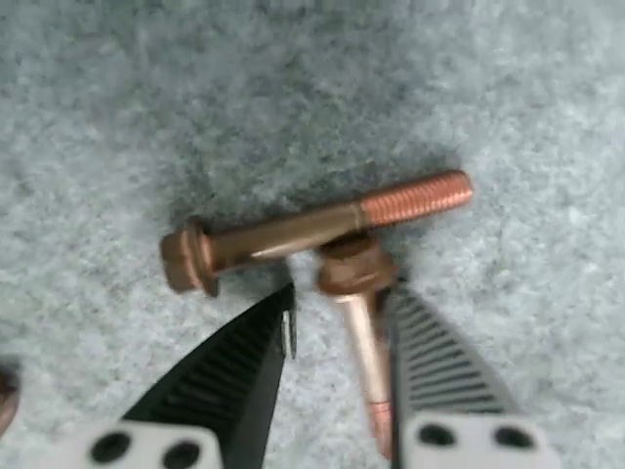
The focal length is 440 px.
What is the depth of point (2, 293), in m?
0.11
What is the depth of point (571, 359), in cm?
13.4
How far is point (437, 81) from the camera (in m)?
0.10
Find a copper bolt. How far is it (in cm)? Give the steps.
Pixel: (193, 254)
Edge pixels: (164, 263), (418, 217)
Span in pixels = sqrt((418 - 164)^2 + (263 - 217)^2) = 258 px
Real span: about 6.0 cm
Distance = focal length * real span / span in pixels = 440 * 6.0 / 258 = 10.2 cm
